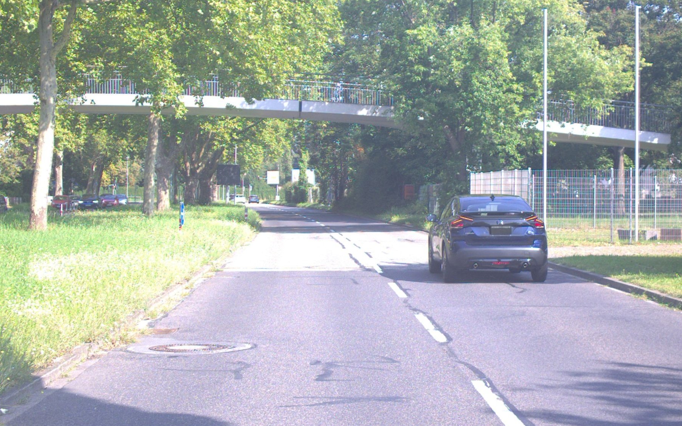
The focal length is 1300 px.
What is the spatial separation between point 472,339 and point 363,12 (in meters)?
40.2

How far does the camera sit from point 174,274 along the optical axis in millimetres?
19578

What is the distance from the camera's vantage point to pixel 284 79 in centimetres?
4476

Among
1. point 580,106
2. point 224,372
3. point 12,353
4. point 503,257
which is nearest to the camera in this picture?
point 12,353

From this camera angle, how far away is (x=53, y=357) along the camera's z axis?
10.8 meters

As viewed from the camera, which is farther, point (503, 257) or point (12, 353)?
point (503, 257)

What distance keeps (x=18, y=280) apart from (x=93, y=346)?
191 centimetres

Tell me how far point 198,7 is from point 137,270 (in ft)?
65.0

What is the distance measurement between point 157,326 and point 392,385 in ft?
16.7

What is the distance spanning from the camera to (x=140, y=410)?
9.25 meters

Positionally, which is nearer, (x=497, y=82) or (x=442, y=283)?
(x=442, y=283)

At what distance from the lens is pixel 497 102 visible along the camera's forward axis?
50221 millimetres

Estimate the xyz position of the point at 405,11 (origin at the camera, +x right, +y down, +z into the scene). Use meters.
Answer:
(2.49, -7.74, 50.48)

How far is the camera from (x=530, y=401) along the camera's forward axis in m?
9.37

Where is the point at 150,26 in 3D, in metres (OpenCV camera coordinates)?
(-6.38, -6.22, 43.60)

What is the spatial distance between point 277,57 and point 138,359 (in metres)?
31.8

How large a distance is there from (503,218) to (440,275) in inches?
120

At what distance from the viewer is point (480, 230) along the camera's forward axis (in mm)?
21396

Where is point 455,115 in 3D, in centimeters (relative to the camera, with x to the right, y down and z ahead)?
(457, -388, 5221)

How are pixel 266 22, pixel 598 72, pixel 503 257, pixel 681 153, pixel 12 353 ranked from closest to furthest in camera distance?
pixel 12 353 → pixel 503 257 → pixel 266 22 → pixel 598 72 → pixel 681 153

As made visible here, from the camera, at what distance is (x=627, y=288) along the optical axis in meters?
20.6

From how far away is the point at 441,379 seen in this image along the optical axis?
10.7 m

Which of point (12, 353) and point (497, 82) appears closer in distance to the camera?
point (12, 353)
